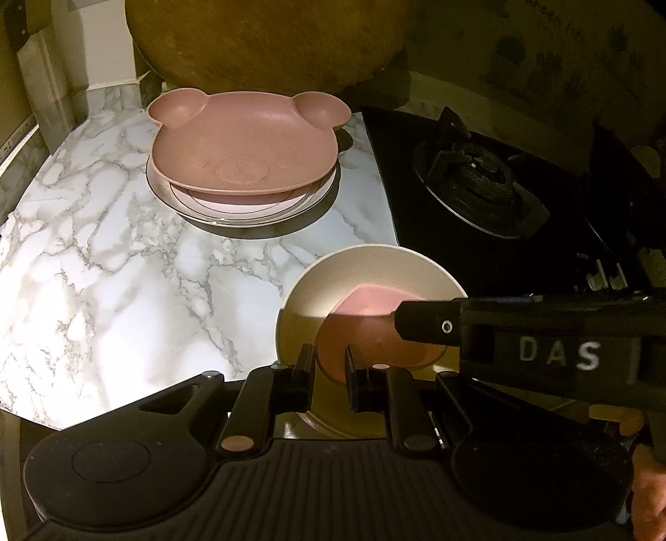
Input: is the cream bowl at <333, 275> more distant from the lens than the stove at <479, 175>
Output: No.
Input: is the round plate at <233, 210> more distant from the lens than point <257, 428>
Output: Yes.
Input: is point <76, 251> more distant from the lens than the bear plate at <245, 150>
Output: No.
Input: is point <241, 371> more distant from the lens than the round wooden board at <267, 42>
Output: No.
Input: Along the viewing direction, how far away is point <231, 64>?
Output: 327 millimeters.
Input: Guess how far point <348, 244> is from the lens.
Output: 302 millimeters.
